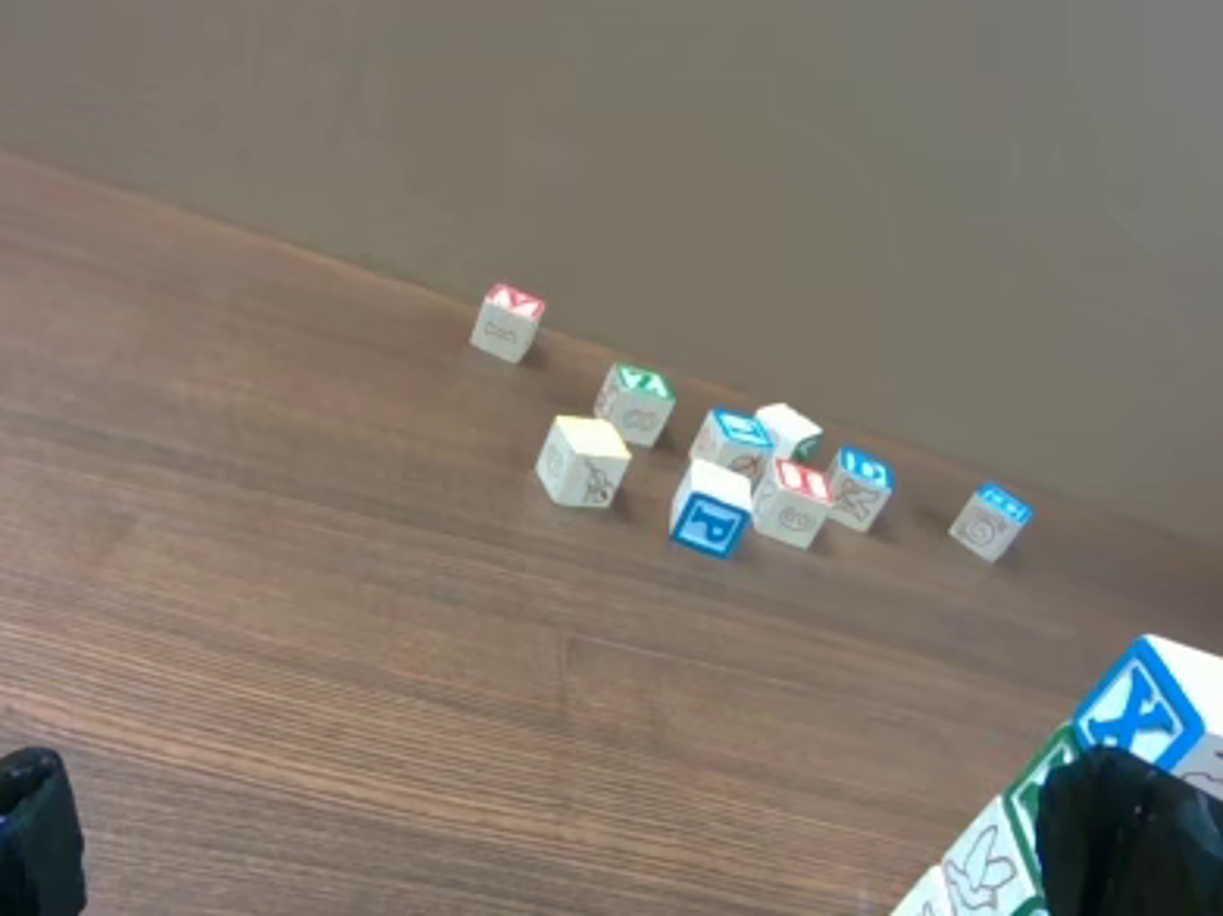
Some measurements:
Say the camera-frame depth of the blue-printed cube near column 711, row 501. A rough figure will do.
47 centimetres
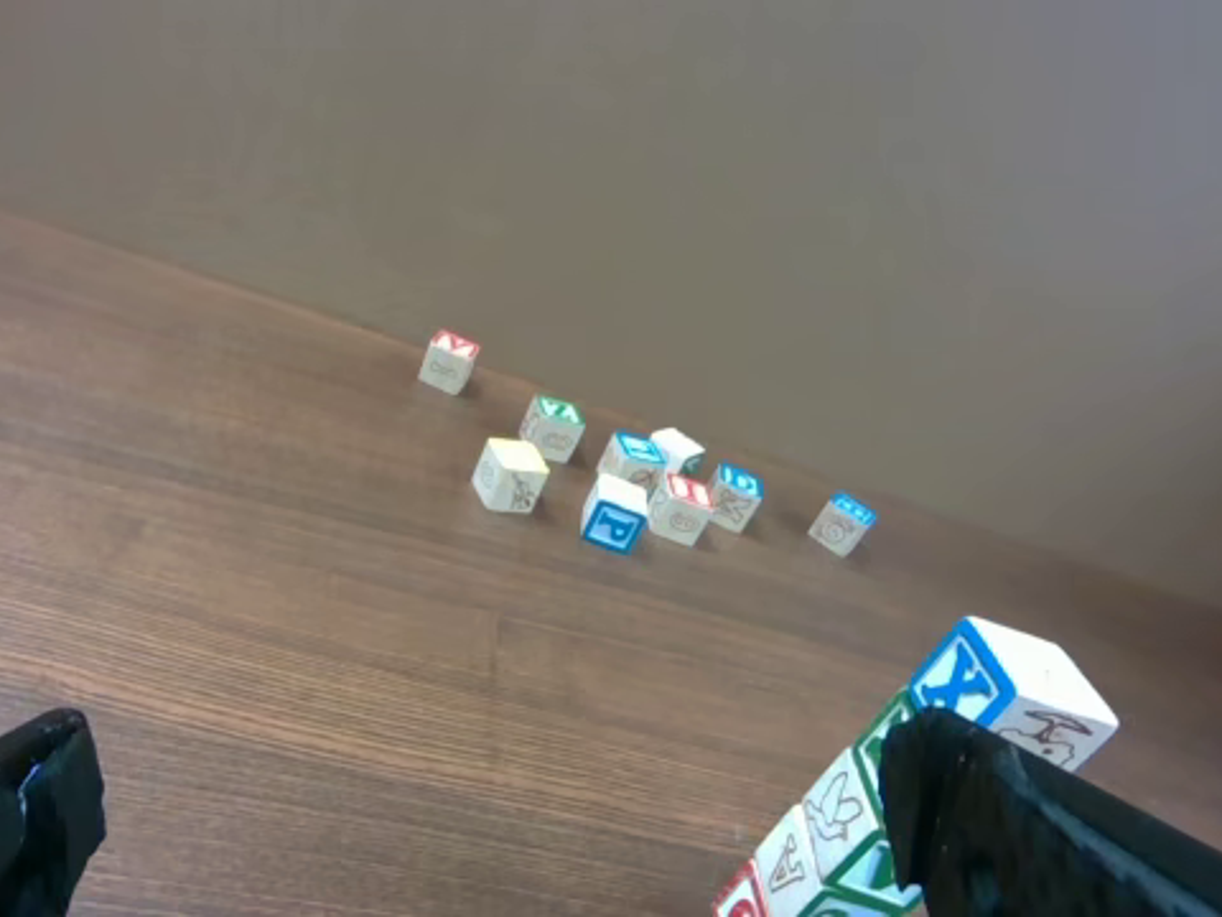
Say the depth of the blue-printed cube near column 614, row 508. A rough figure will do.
47 centimetres
